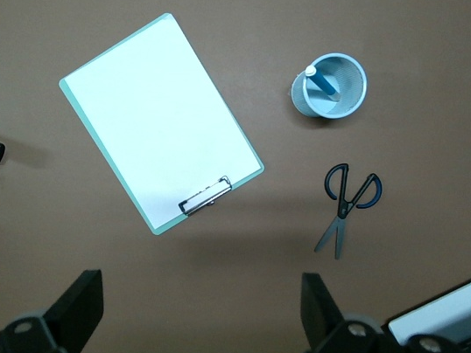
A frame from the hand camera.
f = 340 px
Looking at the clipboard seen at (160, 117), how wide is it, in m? 0.220 m
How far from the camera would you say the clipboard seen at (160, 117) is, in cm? 56.7 cm
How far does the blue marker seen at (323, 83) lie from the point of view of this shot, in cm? 49.7 cm
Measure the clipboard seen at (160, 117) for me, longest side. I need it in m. 0.311 m
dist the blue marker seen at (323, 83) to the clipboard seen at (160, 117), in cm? 26.5 cm
